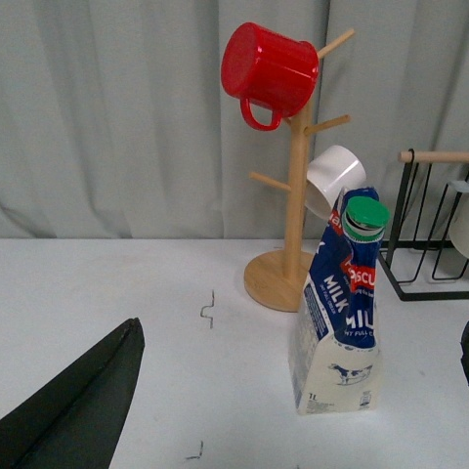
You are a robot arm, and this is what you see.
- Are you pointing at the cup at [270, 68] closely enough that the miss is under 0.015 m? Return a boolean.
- False
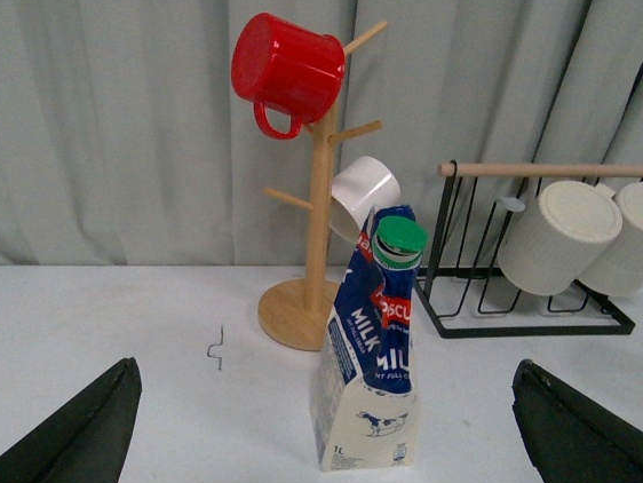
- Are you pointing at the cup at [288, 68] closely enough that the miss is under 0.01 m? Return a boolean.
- False
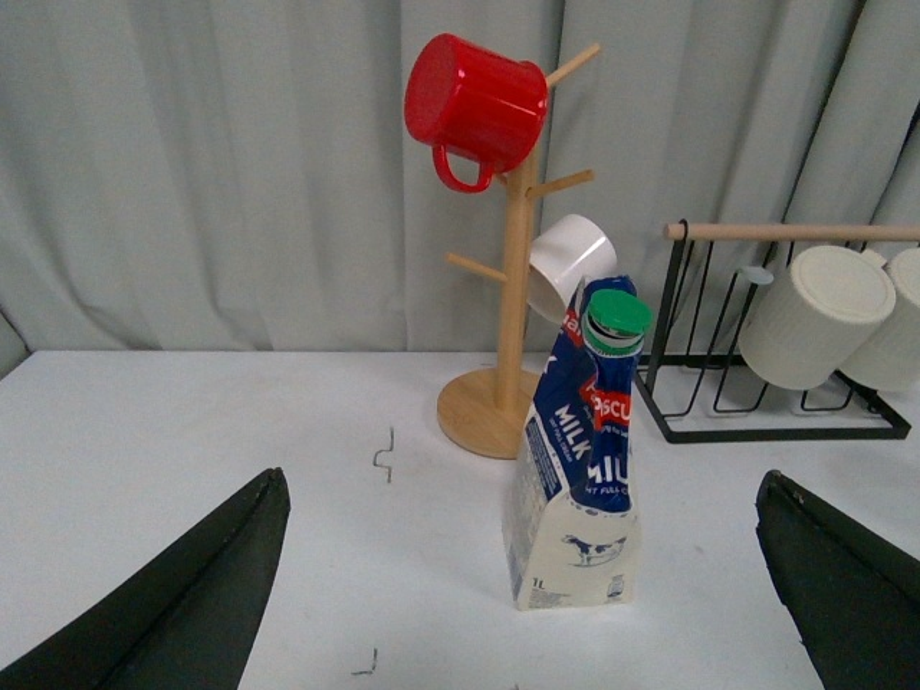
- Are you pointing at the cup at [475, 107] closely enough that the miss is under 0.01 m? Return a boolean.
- False
